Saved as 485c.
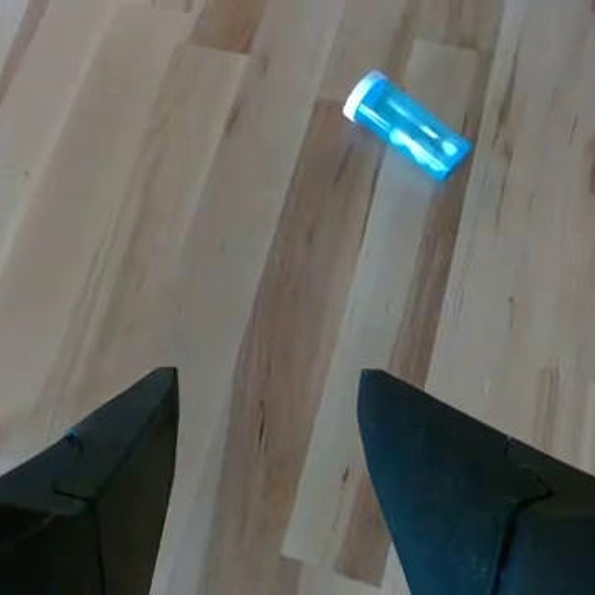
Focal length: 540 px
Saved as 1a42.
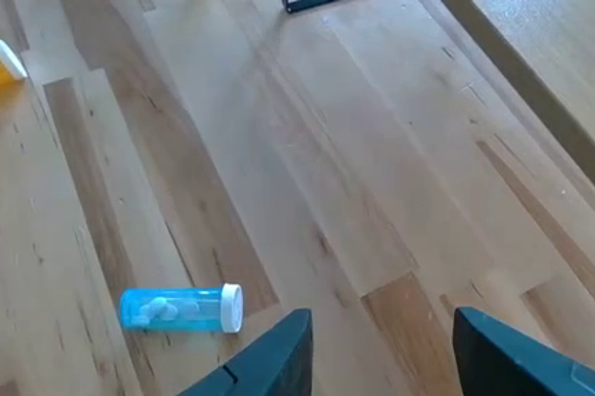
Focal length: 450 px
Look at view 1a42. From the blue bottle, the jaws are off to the right as seen in the photo.
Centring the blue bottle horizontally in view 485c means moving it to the left.
